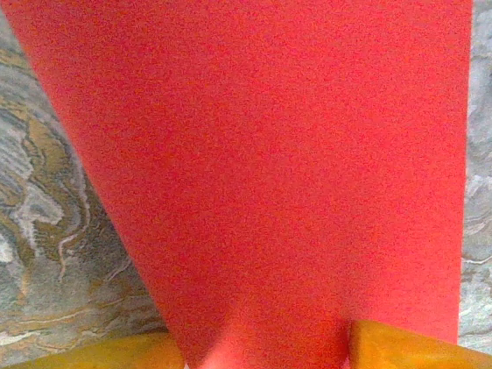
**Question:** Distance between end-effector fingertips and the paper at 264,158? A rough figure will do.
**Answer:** Around 5 centimetres.

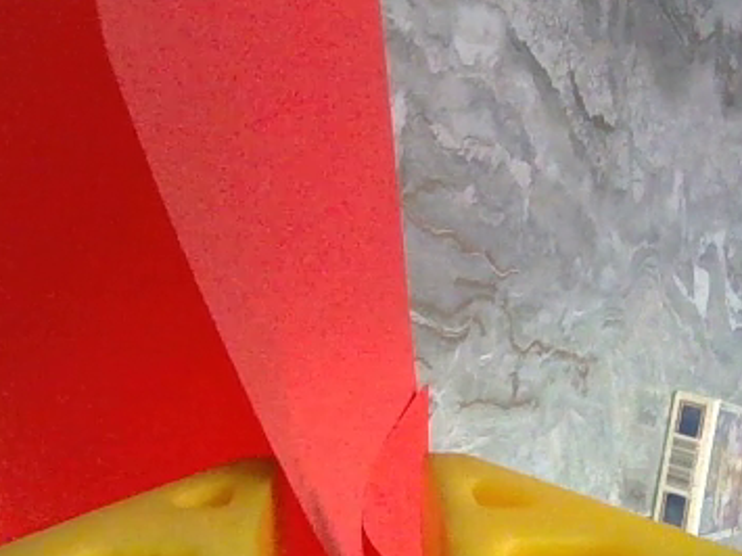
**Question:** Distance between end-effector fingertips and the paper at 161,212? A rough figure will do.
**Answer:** Around 5 centimetres.

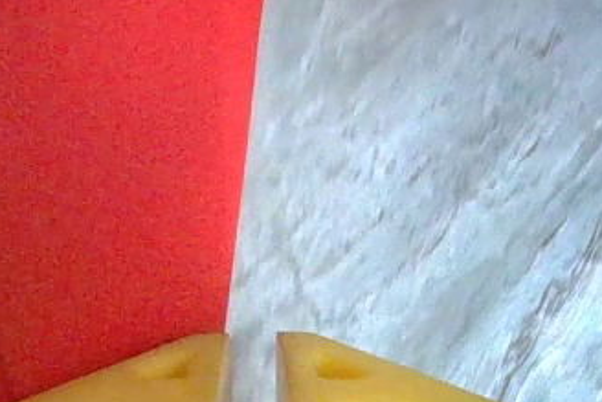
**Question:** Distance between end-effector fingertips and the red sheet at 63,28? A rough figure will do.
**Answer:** Around 5 centimetres.

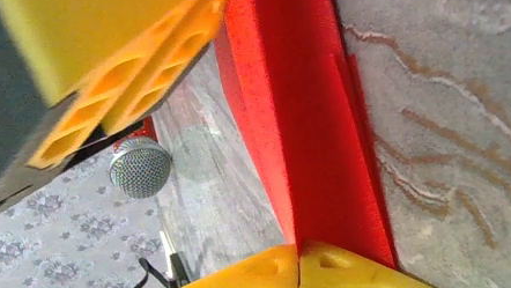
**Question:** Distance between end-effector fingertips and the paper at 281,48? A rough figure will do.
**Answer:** Around 5 centimetres.

